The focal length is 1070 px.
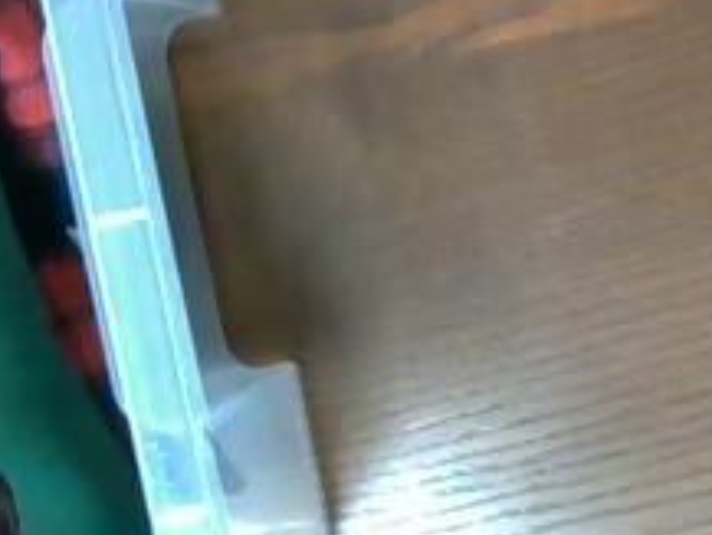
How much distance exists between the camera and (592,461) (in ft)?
1.024

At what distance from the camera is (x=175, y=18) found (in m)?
0.297

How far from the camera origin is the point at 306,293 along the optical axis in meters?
0.321

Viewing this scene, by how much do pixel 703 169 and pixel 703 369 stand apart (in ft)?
0.192

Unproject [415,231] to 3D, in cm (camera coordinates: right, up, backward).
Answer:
(1.8, 1.1, -31.3)

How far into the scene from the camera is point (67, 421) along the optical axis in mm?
253

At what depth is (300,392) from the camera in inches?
12.78

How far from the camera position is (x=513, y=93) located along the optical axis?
0.303m

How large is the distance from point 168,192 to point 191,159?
0.050ft

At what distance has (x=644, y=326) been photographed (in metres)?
0.305

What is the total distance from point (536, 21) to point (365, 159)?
0.209ft

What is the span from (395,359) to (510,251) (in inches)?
1.83

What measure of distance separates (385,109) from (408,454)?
4.00 inches

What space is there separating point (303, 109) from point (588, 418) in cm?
12.3

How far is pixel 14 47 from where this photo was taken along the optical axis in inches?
10.02

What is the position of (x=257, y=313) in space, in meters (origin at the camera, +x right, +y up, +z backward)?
(-0.027, -0.013, -0.325)

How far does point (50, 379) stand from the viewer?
253 millimetres

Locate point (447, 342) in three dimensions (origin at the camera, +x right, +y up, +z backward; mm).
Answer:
(28, -22, -316)
